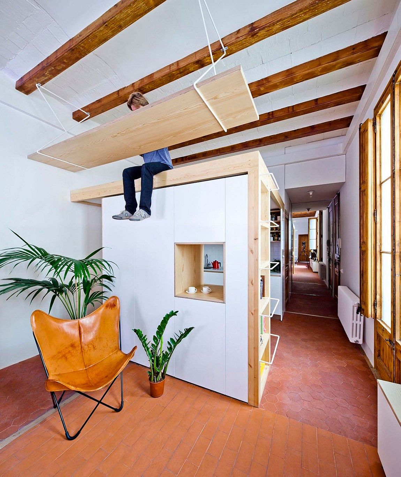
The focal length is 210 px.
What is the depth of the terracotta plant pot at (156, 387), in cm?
201.4
